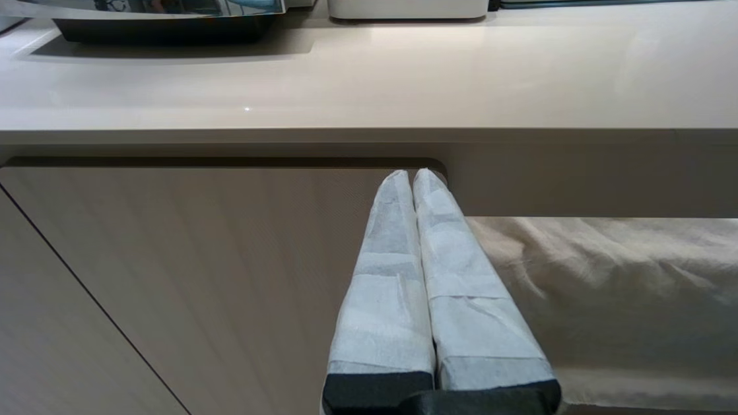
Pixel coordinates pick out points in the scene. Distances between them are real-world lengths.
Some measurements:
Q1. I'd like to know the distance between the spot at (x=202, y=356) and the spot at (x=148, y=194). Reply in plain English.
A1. Roughly 309 mm.

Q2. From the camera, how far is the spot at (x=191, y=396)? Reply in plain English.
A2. 711 mm.

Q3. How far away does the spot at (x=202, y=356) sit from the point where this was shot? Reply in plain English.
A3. Around 607 mm.

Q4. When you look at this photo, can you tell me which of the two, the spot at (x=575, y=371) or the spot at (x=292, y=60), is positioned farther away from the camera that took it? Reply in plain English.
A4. The spot at (x=575, y=371) is more distant.

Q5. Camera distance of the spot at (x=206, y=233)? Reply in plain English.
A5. Around 425 mm.

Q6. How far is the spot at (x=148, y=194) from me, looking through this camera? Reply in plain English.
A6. That's 395 mm.

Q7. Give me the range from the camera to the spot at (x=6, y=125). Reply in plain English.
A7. 367 mm.

